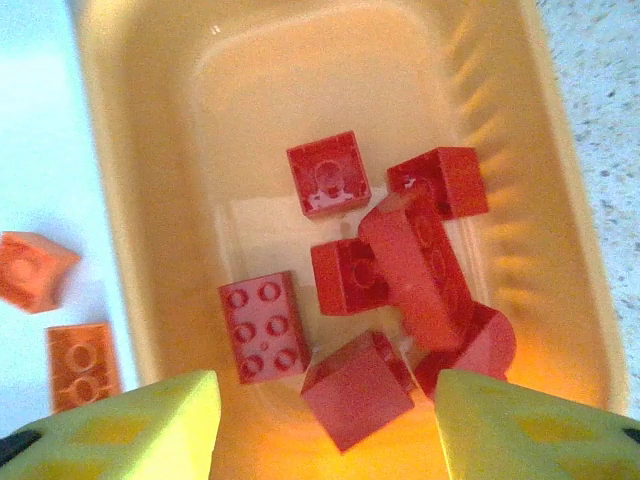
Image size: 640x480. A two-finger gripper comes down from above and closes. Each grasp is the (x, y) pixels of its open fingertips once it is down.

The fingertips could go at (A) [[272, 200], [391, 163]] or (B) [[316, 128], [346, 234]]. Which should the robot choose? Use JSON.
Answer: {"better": "A", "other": "blocked"}

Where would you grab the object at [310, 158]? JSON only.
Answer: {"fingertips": [[278, 195], [385, 166]]}

